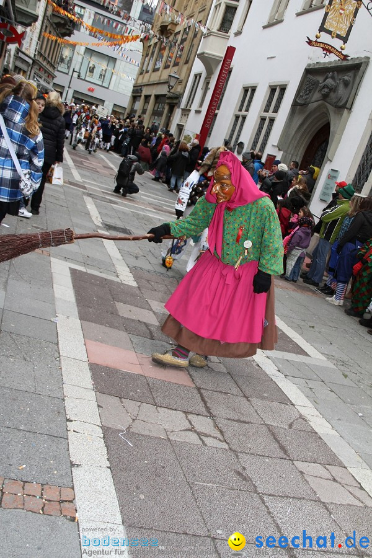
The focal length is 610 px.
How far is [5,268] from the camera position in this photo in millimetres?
5953

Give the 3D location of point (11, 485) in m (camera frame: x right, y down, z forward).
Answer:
(-0.84, 0.99, 2.90)

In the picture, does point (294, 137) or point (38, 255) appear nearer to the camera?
point (38, 255)

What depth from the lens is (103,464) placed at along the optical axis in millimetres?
3330

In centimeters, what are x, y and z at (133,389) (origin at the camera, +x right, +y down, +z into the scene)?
(-38, 81, 443)

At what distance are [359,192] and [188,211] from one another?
20.1ft

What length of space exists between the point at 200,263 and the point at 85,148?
2168 cm

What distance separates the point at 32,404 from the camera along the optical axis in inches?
146

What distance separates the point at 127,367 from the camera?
4.78 m

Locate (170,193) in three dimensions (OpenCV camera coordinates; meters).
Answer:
(-0.51, -2.76, 19.64)

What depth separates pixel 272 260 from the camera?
4.66 metres

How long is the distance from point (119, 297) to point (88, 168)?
42.8 ft

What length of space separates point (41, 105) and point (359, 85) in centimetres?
885

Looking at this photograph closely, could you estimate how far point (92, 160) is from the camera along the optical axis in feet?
72.7

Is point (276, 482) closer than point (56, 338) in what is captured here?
Yes

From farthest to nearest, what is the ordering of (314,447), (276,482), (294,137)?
(294,137) > (314,447) > (276,482)

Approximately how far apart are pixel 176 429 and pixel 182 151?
47.6 feet

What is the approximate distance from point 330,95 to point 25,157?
1097cm

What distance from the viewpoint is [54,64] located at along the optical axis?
52.7 meters

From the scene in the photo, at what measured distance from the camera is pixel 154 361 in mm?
5043

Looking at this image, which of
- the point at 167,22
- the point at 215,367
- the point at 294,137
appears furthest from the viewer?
the point at 167,22

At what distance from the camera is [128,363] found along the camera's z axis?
4875 mm

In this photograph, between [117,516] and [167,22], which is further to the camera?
[167,22]
